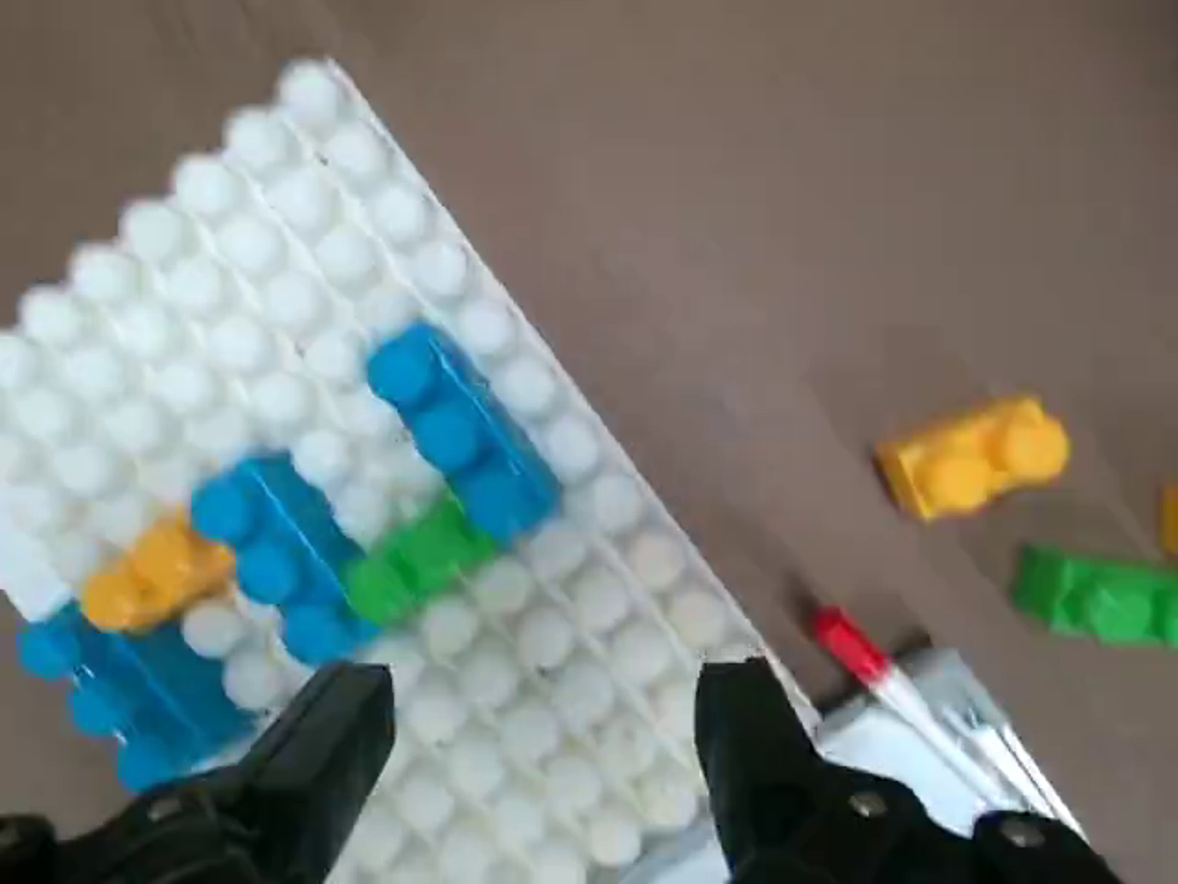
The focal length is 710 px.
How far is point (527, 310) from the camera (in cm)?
34.5
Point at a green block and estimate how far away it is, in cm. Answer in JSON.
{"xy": [1118, 603], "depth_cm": 28.6}
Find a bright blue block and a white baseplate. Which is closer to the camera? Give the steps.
Bright blue block: pixel (260, 507), depth ≈ 29.3 cm
White baseplate: pixel (197, 339), depth ≈ 33.0 cm
Compare the depths: 29.3 < 33.0
Closer to the camera: bright blue block
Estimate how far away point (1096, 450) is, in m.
0.33
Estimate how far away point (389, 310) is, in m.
0.31
